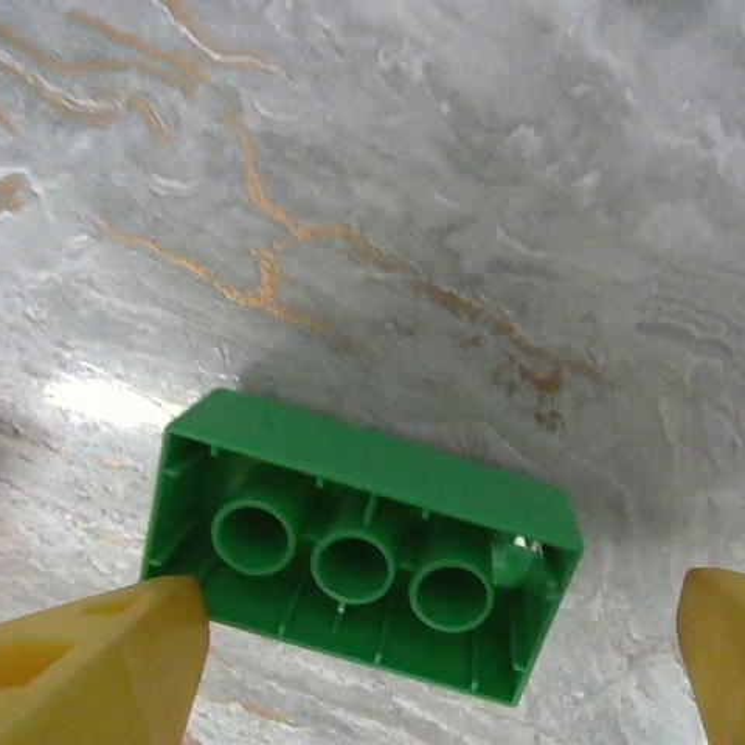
End to end, the smooth green lego spans about 6.3 centimeters.
Width-wise, the smooth green lego comes in at 3.7 centimeters.
In this image, the depth of the smooth green lego is roughly 8.9 centimeters.
